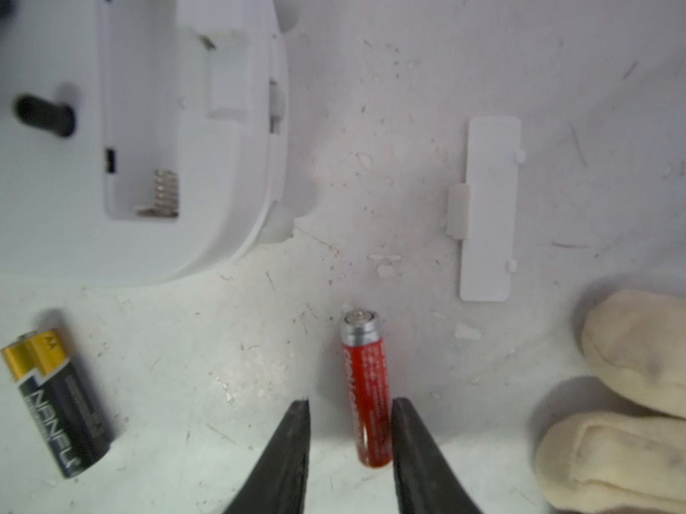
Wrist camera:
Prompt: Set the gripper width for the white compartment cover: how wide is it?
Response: 24 mm

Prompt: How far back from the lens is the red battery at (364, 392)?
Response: 94 mm

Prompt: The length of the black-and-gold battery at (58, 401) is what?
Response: 49 mm

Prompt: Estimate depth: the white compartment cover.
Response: 99 mm

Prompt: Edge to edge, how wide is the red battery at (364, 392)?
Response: 13 mm

